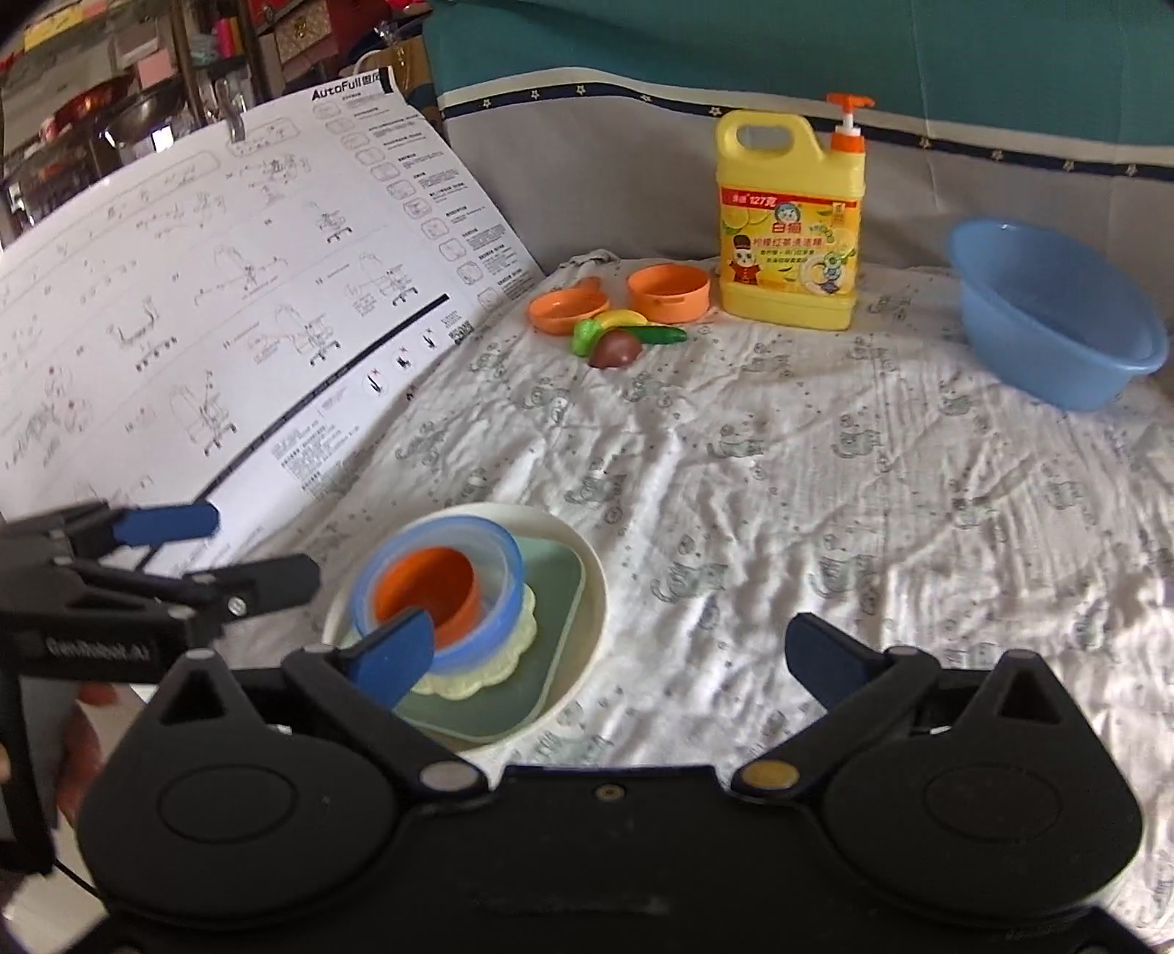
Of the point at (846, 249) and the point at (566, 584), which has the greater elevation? the point at (846, 249)
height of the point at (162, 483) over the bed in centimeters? roughly 7.2 cm
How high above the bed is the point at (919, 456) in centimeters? roughly 0.0 cm
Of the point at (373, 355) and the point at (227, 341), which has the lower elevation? the point at (373, 355)
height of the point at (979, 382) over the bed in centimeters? roughly 0.0 cm
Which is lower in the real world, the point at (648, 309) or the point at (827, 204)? the point at (648, 309)
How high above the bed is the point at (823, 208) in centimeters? roughly 13.4 cm
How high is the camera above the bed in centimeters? roughly 28.3 cm
